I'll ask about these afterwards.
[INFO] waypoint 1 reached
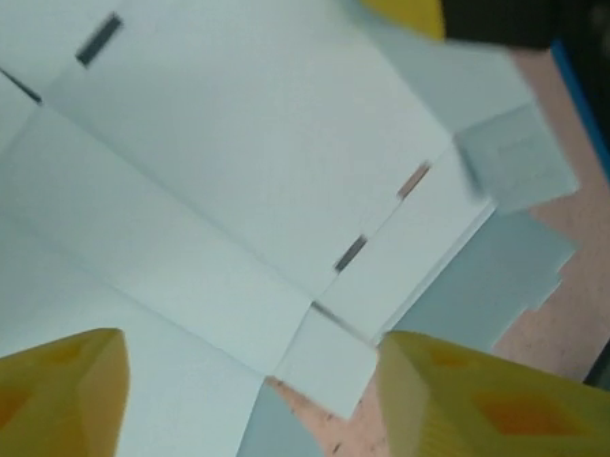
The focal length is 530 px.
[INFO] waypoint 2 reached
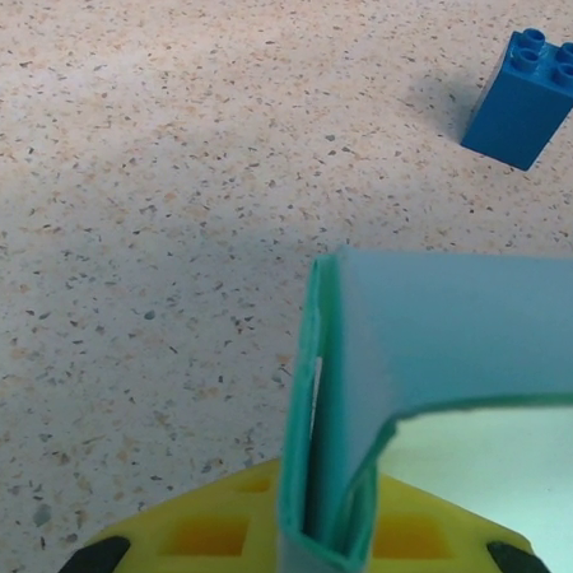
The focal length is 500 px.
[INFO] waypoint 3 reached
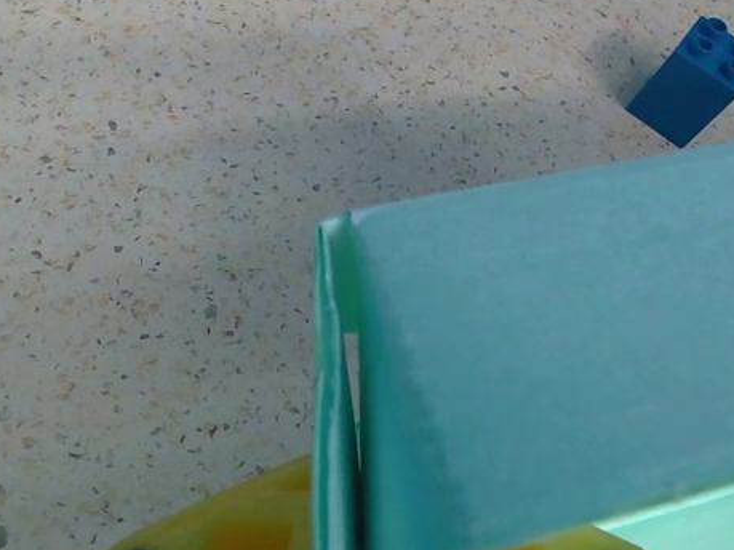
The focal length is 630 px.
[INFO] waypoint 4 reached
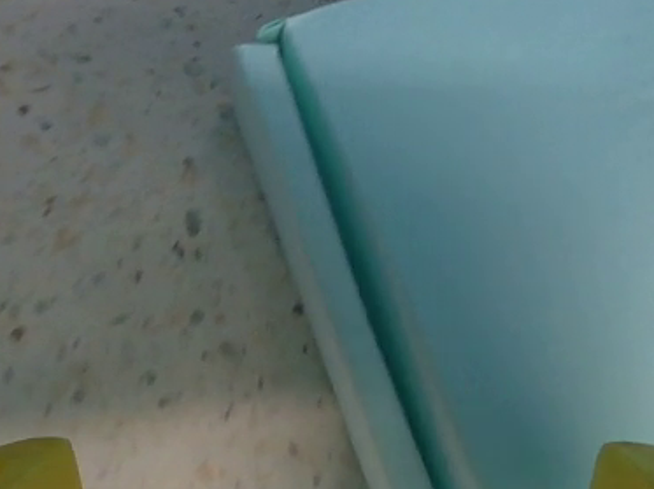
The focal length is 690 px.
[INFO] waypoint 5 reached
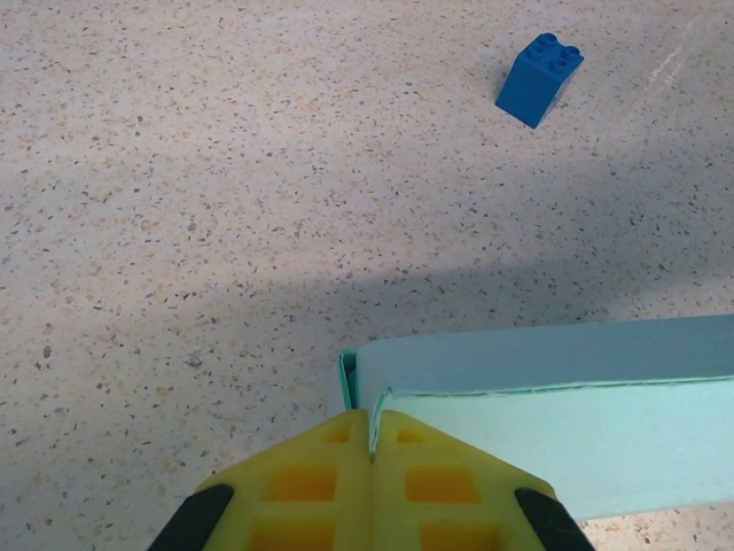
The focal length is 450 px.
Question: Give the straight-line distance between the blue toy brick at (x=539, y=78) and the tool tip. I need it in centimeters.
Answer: The gap between the jaw tips and the blue toy brick at (x=539, y=78) is about 25.2 cm.

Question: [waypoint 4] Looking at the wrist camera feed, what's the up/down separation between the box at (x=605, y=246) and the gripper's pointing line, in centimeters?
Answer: In the wrist camera image, the vertical offset of the box at (x=605, y=246) from the gripper's pointing line is 1.8 cm up.

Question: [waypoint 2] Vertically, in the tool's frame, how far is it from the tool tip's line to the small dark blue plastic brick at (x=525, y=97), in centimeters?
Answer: The gripper-frame vertical offset from the gripper line to the small dark blue plastic brick at (x=525, y=97) comes out to 5.8 cm up.

